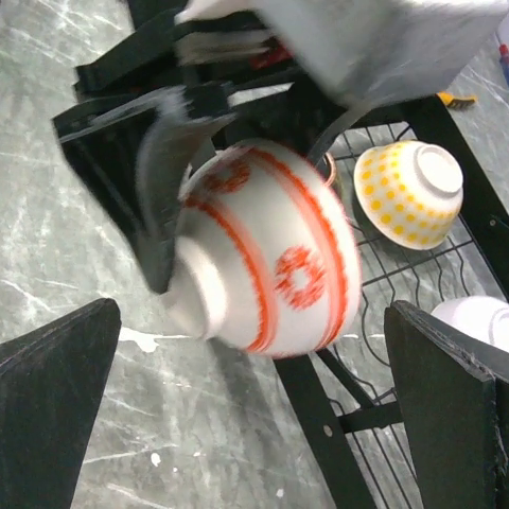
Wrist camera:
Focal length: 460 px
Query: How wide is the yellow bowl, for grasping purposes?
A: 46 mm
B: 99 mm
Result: B
